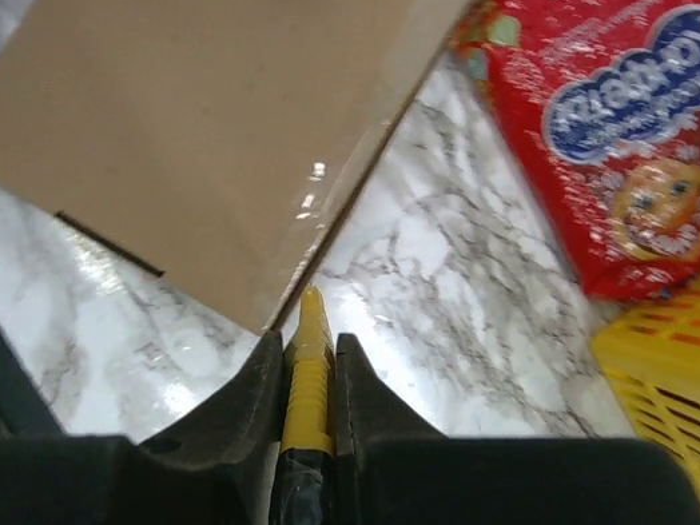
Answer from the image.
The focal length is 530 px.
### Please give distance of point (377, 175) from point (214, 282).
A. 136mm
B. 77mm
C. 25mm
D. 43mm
A.

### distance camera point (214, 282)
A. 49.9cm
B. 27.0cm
B.

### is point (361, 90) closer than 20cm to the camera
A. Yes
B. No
B.

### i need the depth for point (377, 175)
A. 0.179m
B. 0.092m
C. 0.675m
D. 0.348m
D.

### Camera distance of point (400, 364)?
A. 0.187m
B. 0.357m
B.

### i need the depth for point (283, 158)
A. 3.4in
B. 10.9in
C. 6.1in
B.

